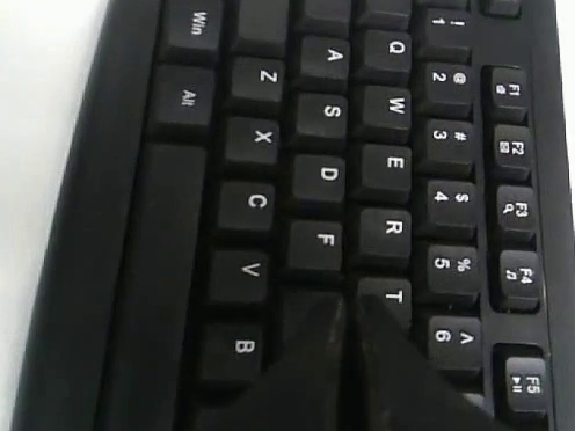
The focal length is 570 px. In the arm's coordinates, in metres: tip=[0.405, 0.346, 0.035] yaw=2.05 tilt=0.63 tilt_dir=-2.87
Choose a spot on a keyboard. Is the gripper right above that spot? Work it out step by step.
Keyboard: pixel (311, 126)
Spot straight below the gripper: (330, 364)
Error right in the picture: about -0.006 m
Error up in the picture: about 0.065 m
Picture right, in the arm's axes = (cos(yaw), sin(yaw)) = (cos(2.05), sin(2.05)) = (-0.461, 0.887)
Picture up, in the arm's axes = (-sin(yaw), cos(yaw)) = (-0.887, -0.461)
Move = error right * picture right + error up * picture up = -0.006 * (-0.461, 0.887) + 0.065 * (-0.887, -0.461) = (-0.055, -0.035) m
Target = tip + move = (0.405, 0.346) + (-0.055, -0.035) = (0.350, 0.311) m
Length of the move = sqrt((-0.055)^2 + (-0.035)^2) = 0.065 m
Lined up (within 0.02 m)? 0.065 >= 0.02, so no
